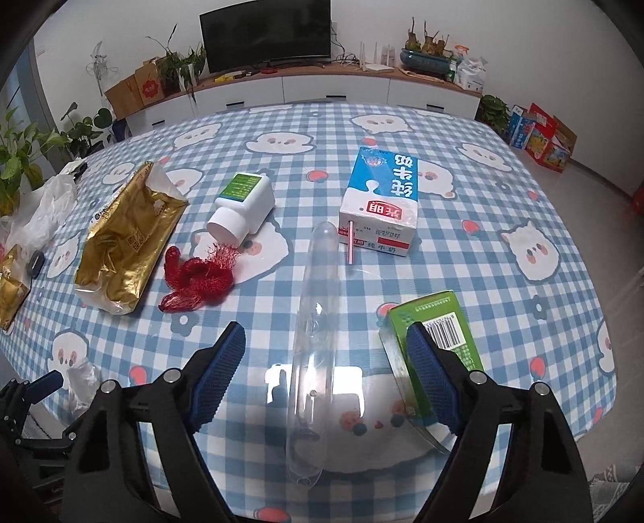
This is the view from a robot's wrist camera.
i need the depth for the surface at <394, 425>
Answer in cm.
Roughly 14.2 cm from the viewpoint.
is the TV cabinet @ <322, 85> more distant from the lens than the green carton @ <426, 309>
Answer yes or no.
yes
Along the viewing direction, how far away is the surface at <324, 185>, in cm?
Roughly 27.7 cm from the viewpoint.
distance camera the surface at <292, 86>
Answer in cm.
Around 108.4 cm.
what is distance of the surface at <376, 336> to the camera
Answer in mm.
It's 181 mm away.
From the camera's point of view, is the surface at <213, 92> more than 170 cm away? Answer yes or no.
no
